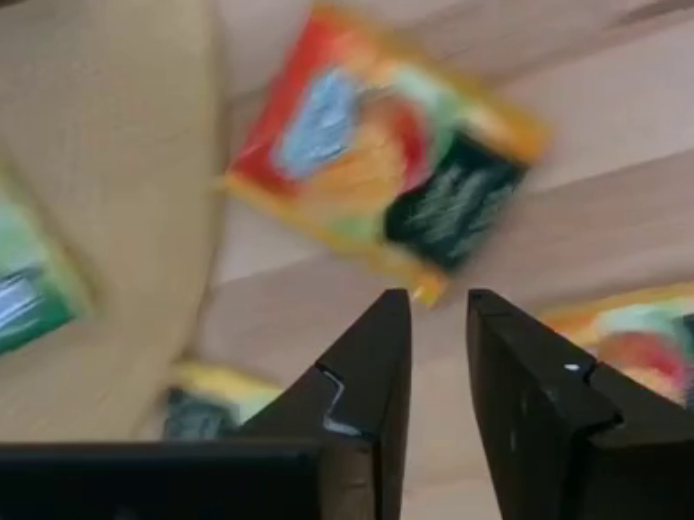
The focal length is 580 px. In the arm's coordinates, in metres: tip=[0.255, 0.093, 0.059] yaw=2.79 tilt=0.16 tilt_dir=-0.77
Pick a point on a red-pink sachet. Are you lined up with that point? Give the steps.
Red-pink sachet: at (383, 154)
Going straight down, the gripper lands at: (463, 219)
Offset right in the picture ~ -0.023 m
Offset up in the picture ~ 0.019 m
Picture right, in the arm's axes = (cos(yaw), sin(yaw)) = (cos(2.79), sin(2.79)) = (-0.939, 0.344)
Picture up, in the arm's axes = (-sin(yaw), cos(yaw)) = (-0.344, -0.939)
Move = offset right * picture right + offset up * picture up = -0.023 * (-0.939, 0.344) + 0.019 * (-0.344, -0.939) = (0.015, -0.026) m
Goal = tip + move = (0.255, 0.093) + (0.015, -0.026) = (0.270, 0.067) m
Length of the move = sqrt(0.015**2 + (-0.026)**2) = 0.030 m
Lined up (within 0.02 m)? 0.030 >= 0.02, so no
